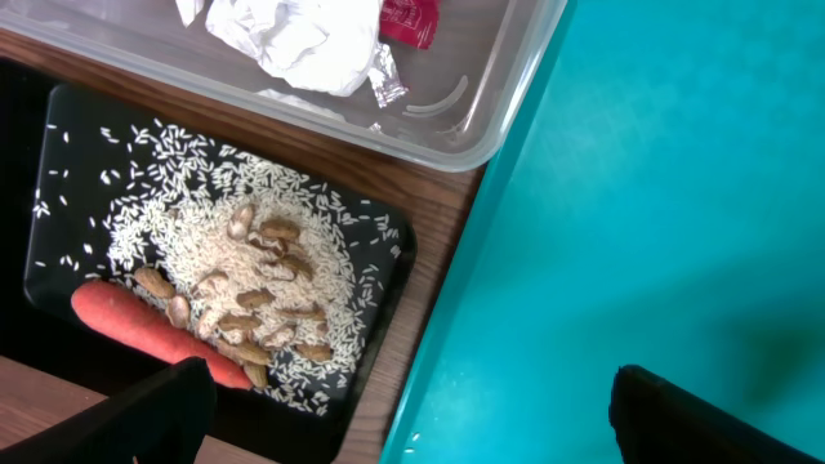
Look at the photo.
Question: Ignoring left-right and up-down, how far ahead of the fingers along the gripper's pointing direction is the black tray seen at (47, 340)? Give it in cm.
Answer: About 16.3 cm.

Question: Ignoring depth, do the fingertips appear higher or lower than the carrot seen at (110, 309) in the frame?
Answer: In the frame, the fingertips appear lower than the carrot seen at (110, 309).

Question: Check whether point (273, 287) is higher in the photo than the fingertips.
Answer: Yes.

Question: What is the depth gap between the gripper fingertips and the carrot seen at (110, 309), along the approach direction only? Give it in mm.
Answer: Close to 156 mm.

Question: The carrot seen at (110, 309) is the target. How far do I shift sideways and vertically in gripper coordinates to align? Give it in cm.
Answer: Go 20.4 cm left and 9.6 cm down.

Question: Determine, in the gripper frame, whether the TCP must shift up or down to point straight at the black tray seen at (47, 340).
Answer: The gripper should go down.

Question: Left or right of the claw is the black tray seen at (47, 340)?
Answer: Left, no doubt.

